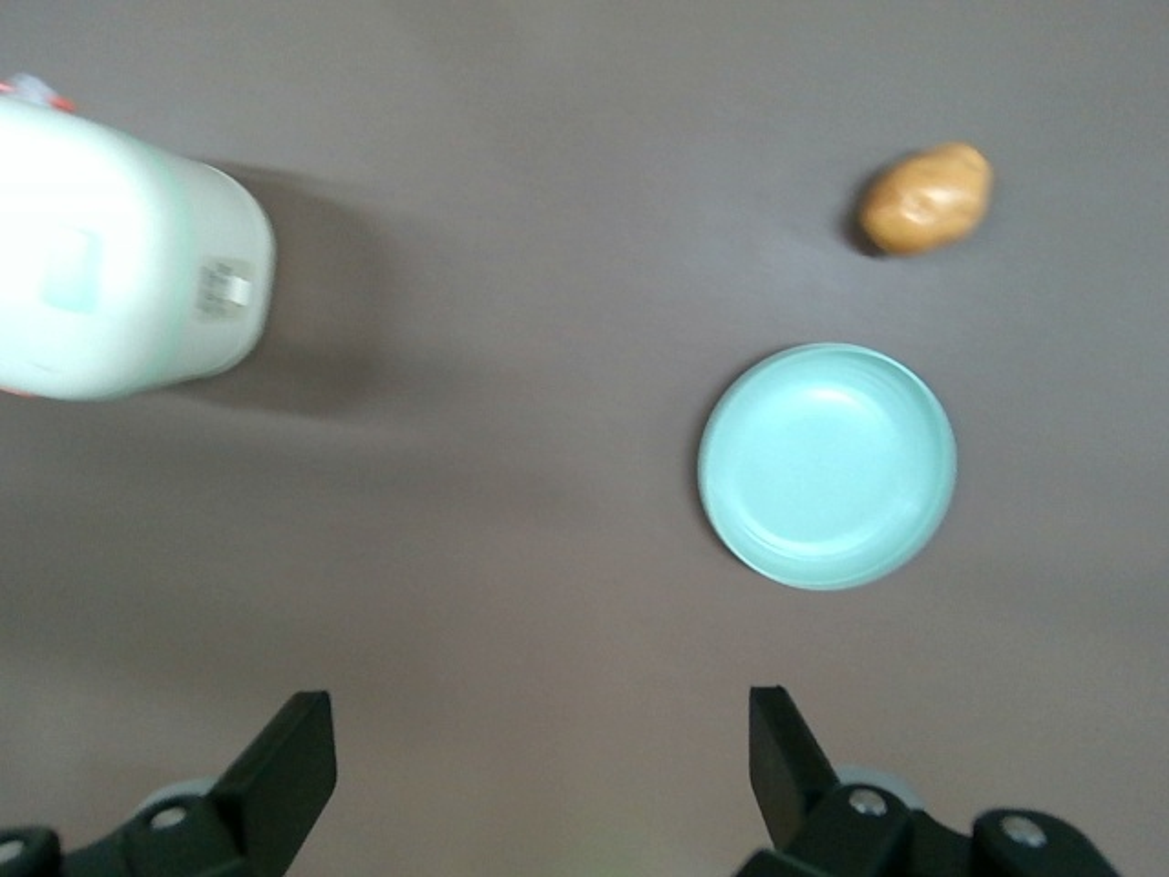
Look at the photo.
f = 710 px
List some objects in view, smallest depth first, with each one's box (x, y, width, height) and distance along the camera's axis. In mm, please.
white plastic bottle: [0, 97, 274, 303], 386 mm
brown potato: [858, 143, 136, 113], 493 mm
turquoise plate: [698, 343, 259, 247], 571 mm

